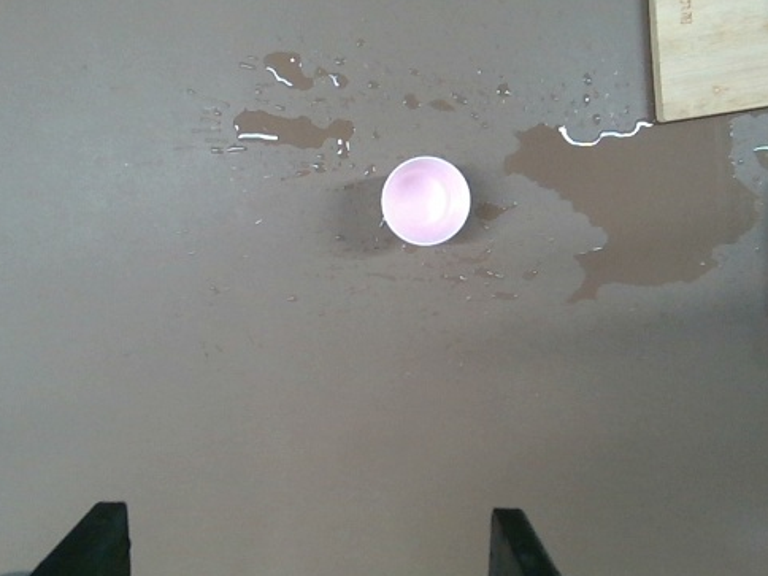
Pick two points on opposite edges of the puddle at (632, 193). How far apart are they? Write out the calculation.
Physical span: about 14.8 cm
Endpoints: (623, 139), (648, 284)
Span in pixels = sqrt((648 - 623)^2 + (284 - 139)^2) = 147 px
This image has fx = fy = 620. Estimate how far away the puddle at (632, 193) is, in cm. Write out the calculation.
Depth = focal length * physical span / span in pixels = 620 * 14.8 / 147 = 62.4 cm
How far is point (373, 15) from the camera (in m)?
0.584
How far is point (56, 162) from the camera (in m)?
0.617
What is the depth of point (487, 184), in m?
0.612
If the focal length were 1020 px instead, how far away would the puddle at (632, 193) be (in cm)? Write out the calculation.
Depth = focal length * physical span / span in pixels = 1020 * 14.8 / 147 = 102.7 cm
